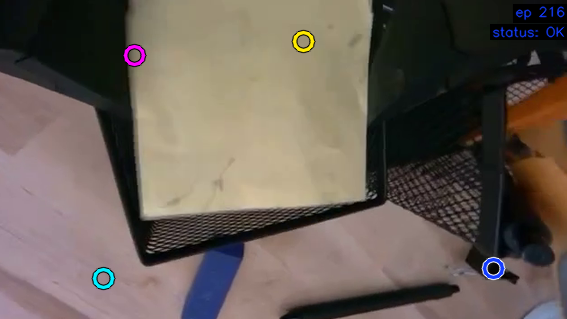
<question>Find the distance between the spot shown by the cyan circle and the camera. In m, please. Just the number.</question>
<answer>0.149</answer>
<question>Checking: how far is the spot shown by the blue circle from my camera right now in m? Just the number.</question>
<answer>0.201</answer>
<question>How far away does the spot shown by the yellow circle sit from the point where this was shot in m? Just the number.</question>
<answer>0.091</answer>
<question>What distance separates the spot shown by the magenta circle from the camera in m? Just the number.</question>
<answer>0.084</answer>
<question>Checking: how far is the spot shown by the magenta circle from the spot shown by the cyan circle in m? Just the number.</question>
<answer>0.122</answer>
